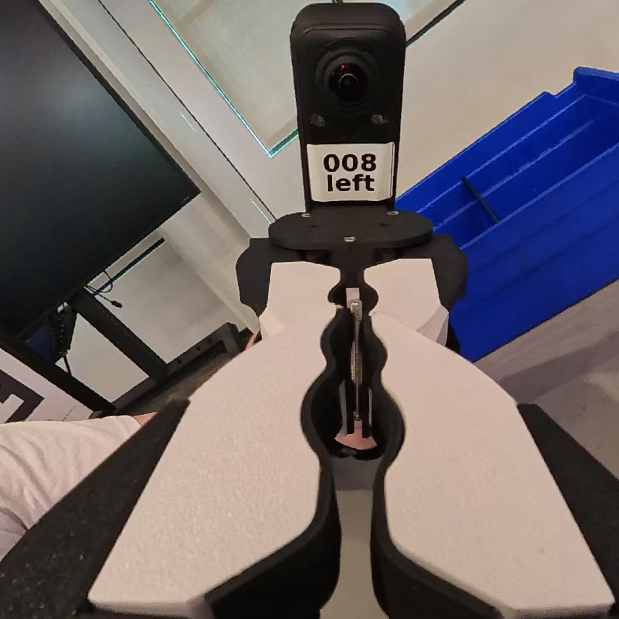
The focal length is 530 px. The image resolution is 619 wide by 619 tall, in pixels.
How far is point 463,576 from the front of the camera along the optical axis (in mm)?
62

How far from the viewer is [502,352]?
0.426m

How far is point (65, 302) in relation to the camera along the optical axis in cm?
195.9

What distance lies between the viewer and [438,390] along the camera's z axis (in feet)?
0.309

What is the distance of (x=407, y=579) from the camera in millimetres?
64

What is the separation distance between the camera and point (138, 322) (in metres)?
3.359

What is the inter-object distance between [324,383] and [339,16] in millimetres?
166

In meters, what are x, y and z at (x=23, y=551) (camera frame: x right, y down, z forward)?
(-0.036, 0.032, 0.068)

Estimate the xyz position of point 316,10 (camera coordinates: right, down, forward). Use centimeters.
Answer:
(0.4, -11.1, 21.2)

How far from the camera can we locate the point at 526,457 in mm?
78

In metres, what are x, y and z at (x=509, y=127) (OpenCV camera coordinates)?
(0.204, -0.180, 0.538)

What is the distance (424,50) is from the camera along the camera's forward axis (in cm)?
264.6

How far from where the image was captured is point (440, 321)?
0.166 meters
